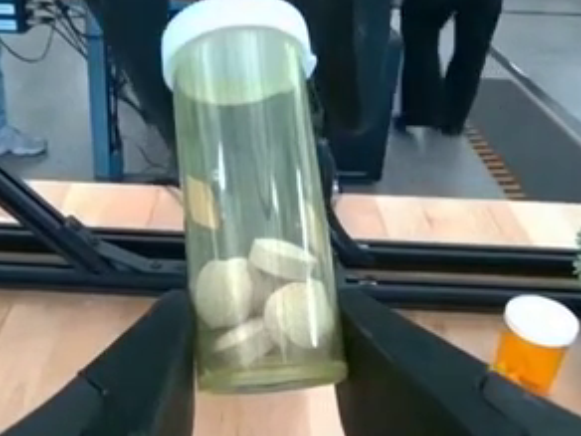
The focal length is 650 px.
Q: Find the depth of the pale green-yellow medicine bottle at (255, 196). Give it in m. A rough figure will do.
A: 0.1 metres
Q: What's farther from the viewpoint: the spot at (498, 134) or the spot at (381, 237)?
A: The spot at (498, 134)
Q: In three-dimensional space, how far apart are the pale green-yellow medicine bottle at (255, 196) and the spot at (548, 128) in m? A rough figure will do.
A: 3.3 metres
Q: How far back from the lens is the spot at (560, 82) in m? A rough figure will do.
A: 3.7 metres
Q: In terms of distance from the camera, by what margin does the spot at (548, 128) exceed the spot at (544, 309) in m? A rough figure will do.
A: 2.7 metres
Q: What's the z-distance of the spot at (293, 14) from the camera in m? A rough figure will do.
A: 0.1 metres
